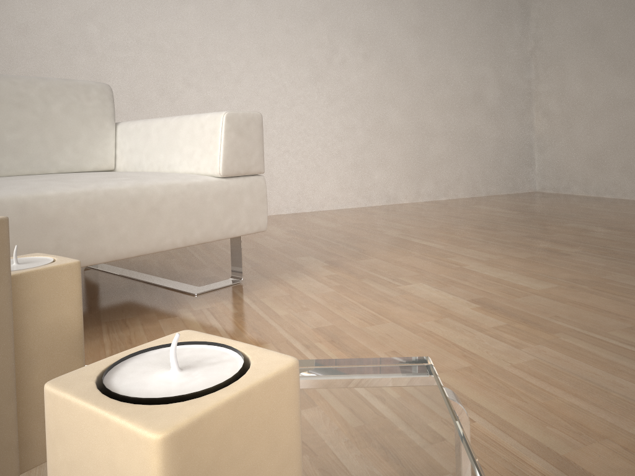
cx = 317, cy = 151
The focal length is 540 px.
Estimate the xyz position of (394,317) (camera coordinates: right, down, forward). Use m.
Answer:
(0.20, 0.44, 1.44)

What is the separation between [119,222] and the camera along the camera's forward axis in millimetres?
1373

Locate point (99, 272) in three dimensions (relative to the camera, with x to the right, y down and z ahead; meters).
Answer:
(-0.84, 0.47, 2.10)

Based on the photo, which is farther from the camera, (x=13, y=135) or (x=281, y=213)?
(x=281, y=213)

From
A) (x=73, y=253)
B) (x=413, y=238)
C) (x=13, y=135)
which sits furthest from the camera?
(x=413, y=238)

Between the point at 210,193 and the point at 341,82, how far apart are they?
7.81 ft

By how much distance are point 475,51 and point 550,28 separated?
65cm

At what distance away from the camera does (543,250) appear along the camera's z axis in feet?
7.28

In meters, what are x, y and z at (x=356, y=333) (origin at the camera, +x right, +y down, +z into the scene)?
(0.09, 0.45, 1.33)

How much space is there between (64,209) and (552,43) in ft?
13.4

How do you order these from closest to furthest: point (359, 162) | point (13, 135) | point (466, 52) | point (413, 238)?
point (13, 135)
point (413, 238)
point (359, 162)
point (466, 52)

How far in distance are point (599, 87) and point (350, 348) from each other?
351 cm

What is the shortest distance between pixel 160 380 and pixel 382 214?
11.0ft

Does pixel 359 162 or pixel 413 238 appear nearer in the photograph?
pixel 413 238

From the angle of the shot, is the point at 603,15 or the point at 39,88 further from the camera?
the point at 603,15

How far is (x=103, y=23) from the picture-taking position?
3.21m

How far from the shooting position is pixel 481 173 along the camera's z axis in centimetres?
434

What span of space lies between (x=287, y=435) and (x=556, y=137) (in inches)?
181

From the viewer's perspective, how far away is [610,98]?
12.8 feet

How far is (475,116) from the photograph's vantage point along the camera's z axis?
431 centimetres

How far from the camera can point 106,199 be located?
1352mm

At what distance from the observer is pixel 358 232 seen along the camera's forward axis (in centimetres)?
280

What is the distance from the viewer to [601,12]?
12.9 feet
